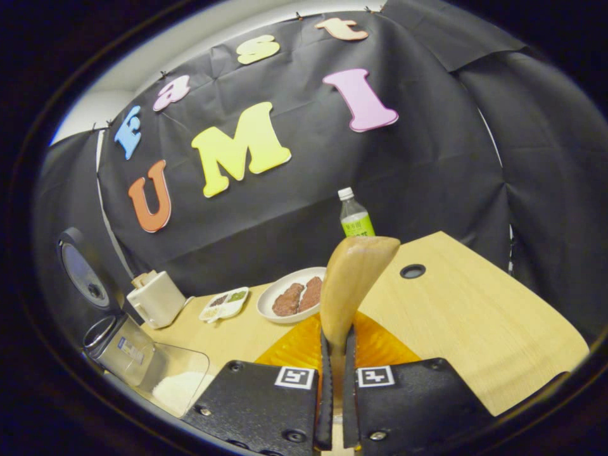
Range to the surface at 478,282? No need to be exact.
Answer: 238mm
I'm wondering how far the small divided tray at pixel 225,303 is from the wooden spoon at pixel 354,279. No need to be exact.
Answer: 556mm
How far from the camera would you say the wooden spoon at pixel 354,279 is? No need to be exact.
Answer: 80mm
